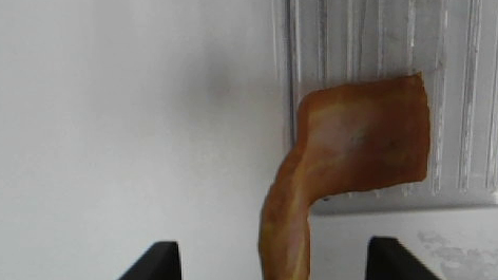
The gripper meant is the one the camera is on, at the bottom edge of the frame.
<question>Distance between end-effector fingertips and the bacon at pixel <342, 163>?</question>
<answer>Roughly 8.5 cm</answer>
